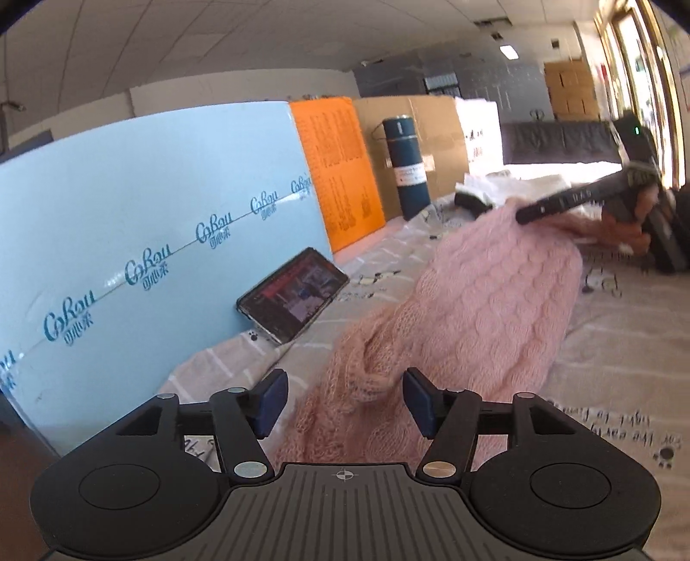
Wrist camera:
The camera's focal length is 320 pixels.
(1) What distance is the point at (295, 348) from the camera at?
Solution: Close to 30.4 cm.
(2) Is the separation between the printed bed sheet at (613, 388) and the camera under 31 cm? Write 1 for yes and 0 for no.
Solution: 1
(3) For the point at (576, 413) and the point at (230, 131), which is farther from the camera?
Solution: Farther: the point at (230, 131)
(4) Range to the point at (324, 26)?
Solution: Estimated at 291.0 cm.
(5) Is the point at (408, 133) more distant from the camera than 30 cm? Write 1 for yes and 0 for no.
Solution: 1
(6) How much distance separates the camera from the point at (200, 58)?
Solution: I'd estimate 275.4 cm.
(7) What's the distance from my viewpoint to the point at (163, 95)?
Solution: About 295.6 cm.
